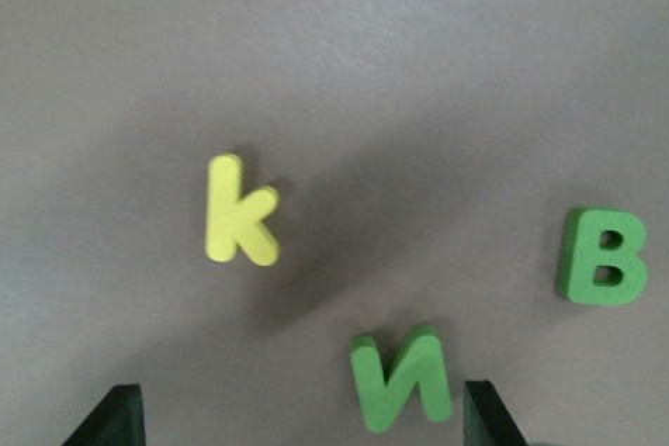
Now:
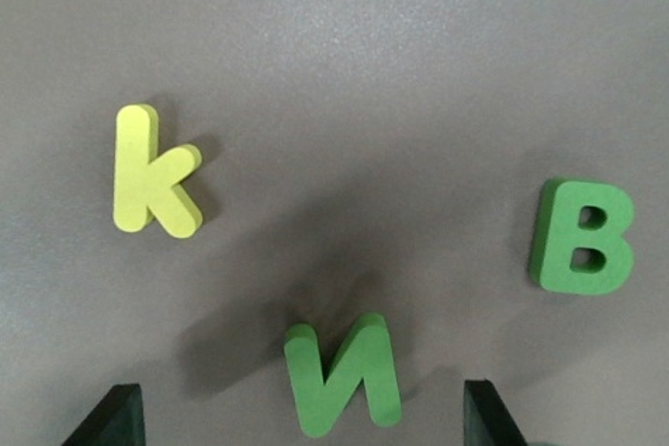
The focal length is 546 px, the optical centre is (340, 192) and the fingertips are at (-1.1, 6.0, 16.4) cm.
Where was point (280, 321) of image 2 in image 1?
[346, 333]
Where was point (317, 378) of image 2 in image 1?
[379, 381]
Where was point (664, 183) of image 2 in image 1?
out of view
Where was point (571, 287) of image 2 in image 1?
[594, 299]
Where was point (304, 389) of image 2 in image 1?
[367, 391]
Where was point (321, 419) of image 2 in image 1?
[382, 417]
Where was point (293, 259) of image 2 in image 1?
[356, 280]
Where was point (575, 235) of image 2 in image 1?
[597, 255]
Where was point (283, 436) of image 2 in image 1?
[348, 432]
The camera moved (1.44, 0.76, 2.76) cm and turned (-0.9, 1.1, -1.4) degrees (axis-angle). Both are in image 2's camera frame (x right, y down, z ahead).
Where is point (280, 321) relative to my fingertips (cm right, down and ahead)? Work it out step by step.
Match in image 1: (346, 333)
Lens distortion: small
With the camera's turn undone = (346, 333) rotated by (0.9, -1.1, 1.4) degrees = (332, 324)
Parallax in x = 332 - 280 = 52 px
Pixels from centre = 332 - 340 = -8 px
Depth = (focal length * move right - pixels from centre * move ahead) / parallax = (546 * 1.44 - (-8) * 2.76) / 52 = (786.24 - (-22.08)) / 52 = 808.32 / 52 = 15.5 cm
Right of the camera = (x - centre x) * depth / focal length = (280 - 340) * 15.5 / 546 = -1.7 cm
Down from the camera = (y - centre y) * depth / focal length = (321 - 192) * 15.5 / 546 = 3.7 cm
Offset = (right, down, depth) - fingertips = (-1.7, 3.7, 15.5) - (-1.1, 6.0, 16.4) = (-0.6, -2.3, -0.9) cm
Would the fingertips close on that exact spot? no
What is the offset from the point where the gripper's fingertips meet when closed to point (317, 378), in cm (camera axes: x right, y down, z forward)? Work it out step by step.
Match in image 1: (379, 381)
Lens distortion: small
With the camera's turn undone = (379, 381) rotated by (0.9, -1.1, 1.4) degrees = (364, 372)
Parallax in x = 364 - 317 = 47 px
Pixels from centre = 364 - 340 = 24 px
Depth = (focal length * move right - pixels from centre * move ahead) / parallax = (546 * 1.44 - 24 * 2.76) / 47 = (786.24 - 66.24) / 47 = 720 / 47 = 15.3 cm
Right of the camera = (x - centre x) * depth / focal length = (317 - 340) * 15.3 / 546 = -0.6 cm
Down from the camera = (y - centre y) * depth / focal length = (378 - 192) * 15.3 / 546 = 5.2 cm
Offset = (right, down, depth) - fingertips = (-0.6, 5.2, 15.3) - (-1.1, 6.0, 16.4) = (0.5, -0.8, -1.1) cm
Would the fingertips close on that exact spot? yes
